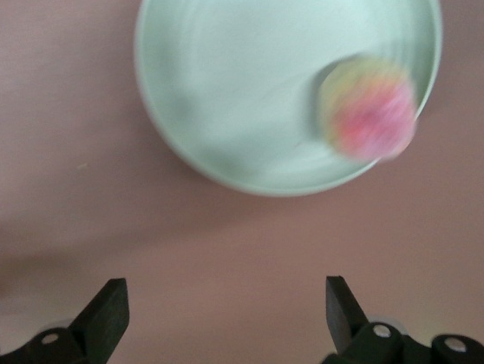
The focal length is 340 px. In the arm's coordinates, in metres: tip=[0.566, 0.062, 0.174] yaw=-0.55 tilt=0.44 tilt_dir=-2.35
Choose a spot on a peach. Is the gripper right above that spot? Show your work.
Peach: pixel (370, 107)
Going straight down, the gripper lands at: (254, 129)
Gap right in the image ≈ 0.082 m
Gap up in the image ≈ 0.049 m
Image right, in the arm's axes = (cos(yaw), sin(yaw)) = (cos(-0.55), sin(-0.55)) = (0.853, -0.523)
Image up, in the arm's axes = (-sin(yaw), cos(yaw)) = (0.523, 0.853)
Move = gap right × image right + gap up × image up = 0.082 × (0.853, -0.523) + 0.049 × (0.523, 0.853) = (0.096, -0.001) m
Target = tip + move = (0.566, 0.062) + (0.096, -0.001) = (0.662, 0.061) m
Distance to move = √(0.096² + (-0.001)²) = 0.096 m
Lined up (within 0.02 m)? 0.096 ≥ 0.02, so no
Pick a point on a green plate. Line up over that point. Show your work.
Green plate: pixel (230, 64)
Going straight down, the gripper lands at: (254, 129)
Gap right in the image ≈ -0.021 m
Gap up in the image ≈ 0.059 m
Image right, in the arm's axes = (cos(yaw), sin(yaw)) = (cos(-0.55), sin(-0.55)) = (0.853, -0.523)
Image up, in the arm's axes = (-sin(yaw), cos(yaw)) = (0.523, 0.853)
Move = gap right × image right + gap up × image up = -0.021 × (0.853, -0.523) + 0.059 × (0.523, 0.853) = (0.013, 0.061) m
Target = tip + move = (0.566, 0.062) + (0.013, 0.061) = (0.579, 0.123) m
Distance to move = √(0.013² + 0.061²) = 0.062 m
Lined up already (within 0.02 m)? 0.062 ≥ 0.02, so no
